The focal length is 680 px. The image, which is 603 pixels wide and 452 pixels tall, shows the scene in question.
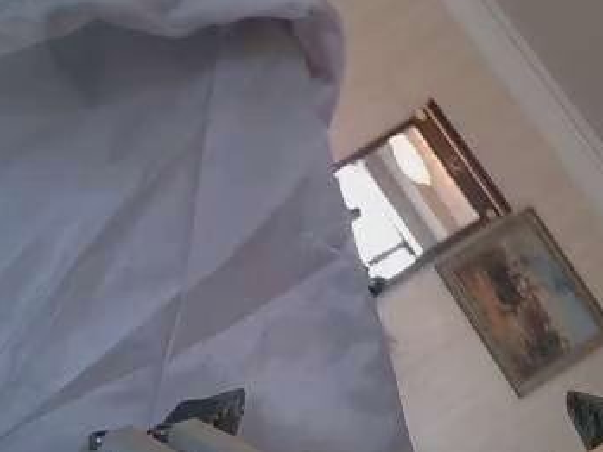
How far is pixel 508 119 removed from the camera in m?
3.64

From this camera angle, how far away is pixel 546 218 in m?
3.51

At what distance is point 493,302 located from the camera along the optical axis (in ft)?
11.34

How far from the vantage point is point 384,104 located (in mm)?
3753

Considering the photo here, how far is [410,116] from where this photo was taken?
369.8cm

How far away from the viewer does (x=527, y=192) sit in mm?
3554

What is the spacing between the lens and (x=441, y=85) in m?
3.73

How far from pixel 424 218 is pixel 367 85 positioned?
0.83 m

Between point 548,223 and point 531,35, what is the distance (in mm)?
1009

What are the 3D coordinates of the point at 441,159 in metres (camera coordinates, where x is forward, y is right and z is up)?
(3.603, 0.756, 0.357)

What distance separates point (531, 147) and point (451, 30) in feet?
2.65

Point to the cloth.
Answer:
(56,263)

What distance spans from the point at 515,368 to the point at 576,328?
1.246 feet

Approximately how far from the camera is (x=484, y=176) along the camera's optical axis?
3532mm

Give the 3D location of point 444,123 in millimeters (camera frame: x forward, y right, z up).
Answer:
(3606, 774, 553)
